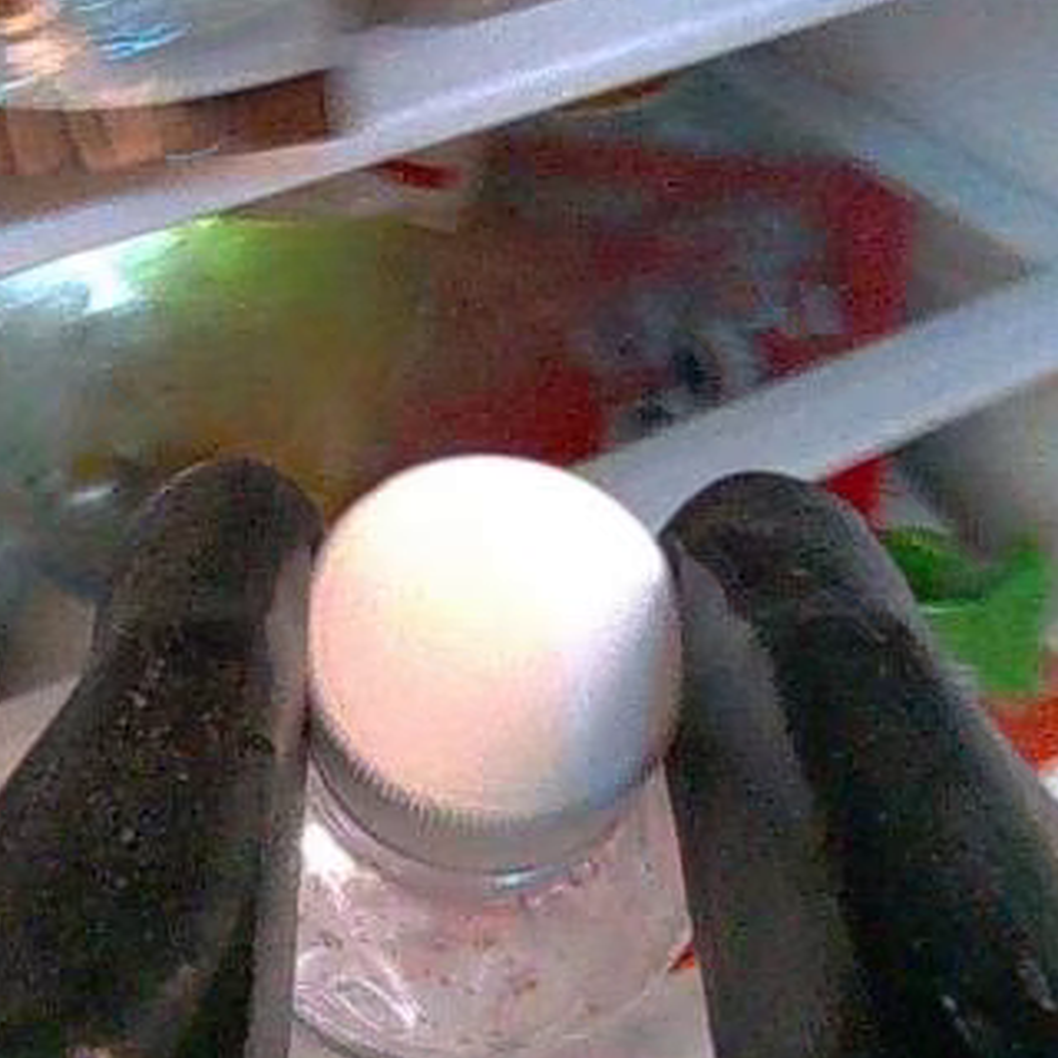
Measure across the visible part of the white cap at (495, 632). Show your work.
Physical size ~ 2.9 cm
Edge pixels: (495, 457), (495, 871)
Apparent size = 871 - 457 = 414 px
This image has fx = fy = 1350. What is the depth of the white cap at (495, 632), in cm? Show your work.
Distance from the camera = focal length * physical size / apparent size = 1350 * 2.9 / 414 = 9.5 cm
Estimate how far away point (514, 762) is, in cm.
8.6
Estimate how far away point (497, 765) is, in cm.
8.6
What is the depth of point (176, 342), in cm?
33.8
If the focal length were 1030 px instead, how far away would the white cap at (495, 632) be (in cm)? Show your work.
Distance from the camera = focal length * physical size / apparent size = 1030 * 2.9 / 414 = 7.2 cm
